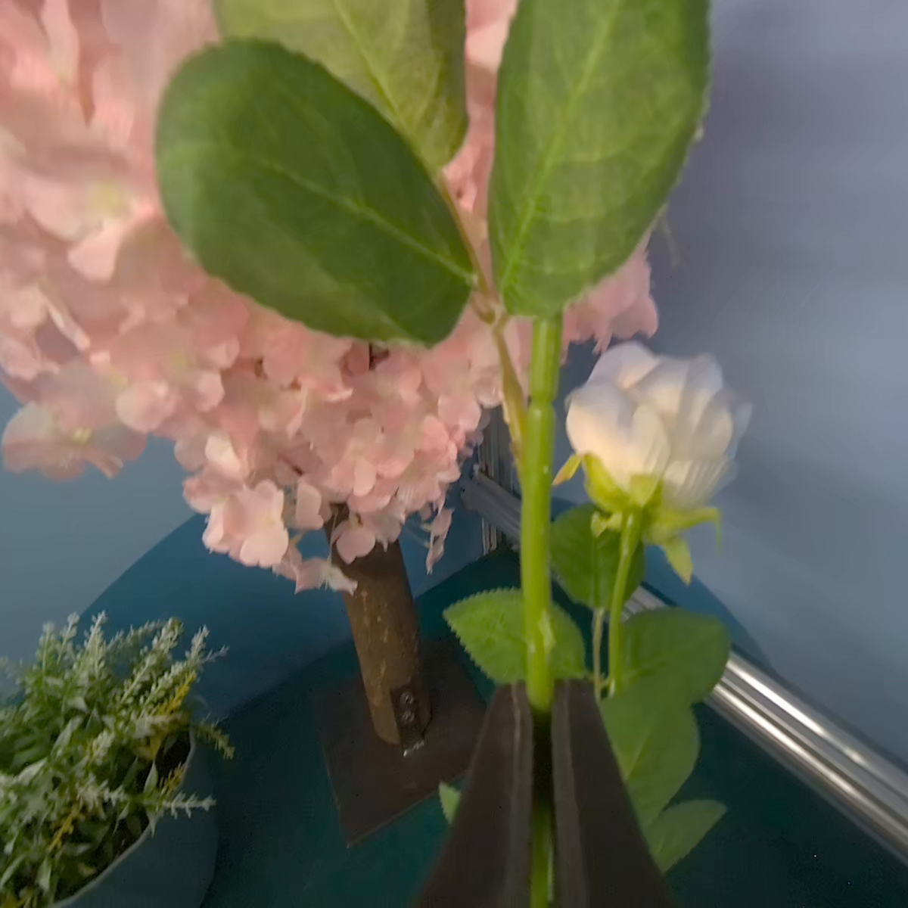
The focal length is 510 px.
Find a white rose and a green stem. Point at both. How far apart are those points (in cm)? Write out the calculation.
White rose: pixel (654, 414), depth ≈ 17.4 cm
Green stem: pixel (629, 518), depth ≈ 18.1 cm
Gap across the image ≈ 3.5 cm
Depth gap = 18.1 - 17.4 = 0.7 cm
Total distance = √(gap across the image² + depth gap²) = √(3.5² + 0.7²) = 3.6 cm
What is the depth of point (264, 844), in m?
0.410
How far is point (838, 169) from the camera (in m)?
0.309
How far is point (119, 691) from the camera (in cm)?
33.0
